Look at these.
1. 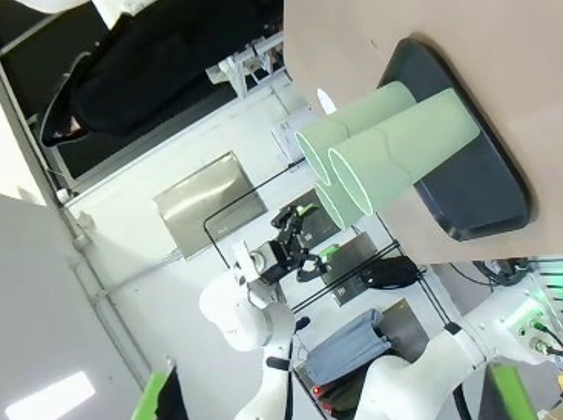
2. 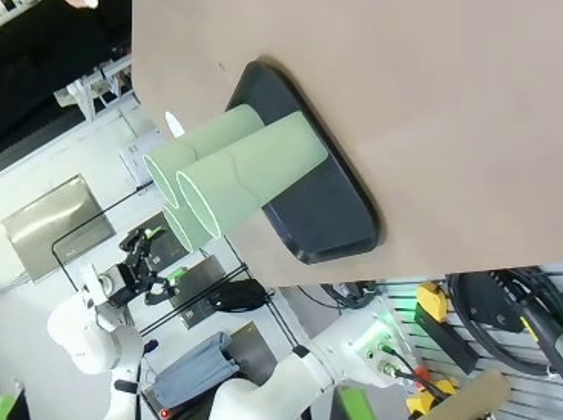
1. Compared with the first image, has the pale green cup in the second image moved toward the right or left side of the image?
left
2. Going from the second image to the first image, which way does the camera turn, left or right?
left
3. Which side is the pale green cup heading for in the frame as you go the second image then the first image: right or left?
right
